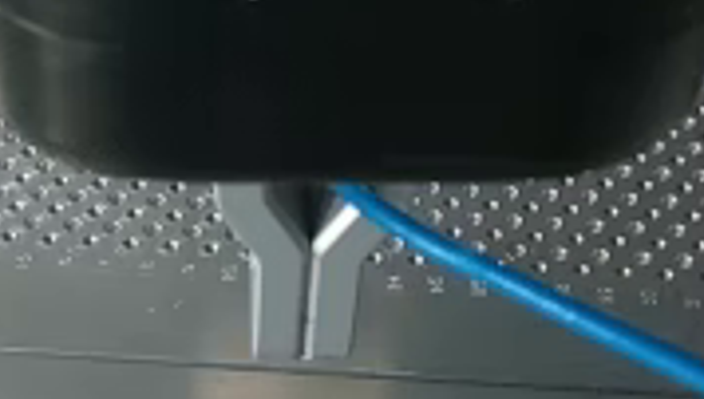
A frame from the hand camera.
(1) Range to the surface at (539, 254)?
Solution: It's roughly 603 mm from the lens.
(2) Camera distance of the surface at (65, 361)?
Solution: Approximately 526 mm.
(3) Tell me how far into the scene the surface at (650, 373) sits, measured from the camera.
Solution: 559 mm.
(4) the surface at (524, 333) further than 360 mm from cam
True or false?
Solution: true
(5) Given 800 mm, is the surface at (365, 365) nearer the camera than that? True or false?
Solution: true
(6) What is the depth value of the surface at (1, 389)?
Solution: About 512 mm from the camera.
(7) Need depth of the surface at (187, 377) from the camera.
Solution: That's 528 mm.
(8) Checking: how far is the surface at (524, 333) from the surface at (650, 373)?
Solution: It's about 58 mm.
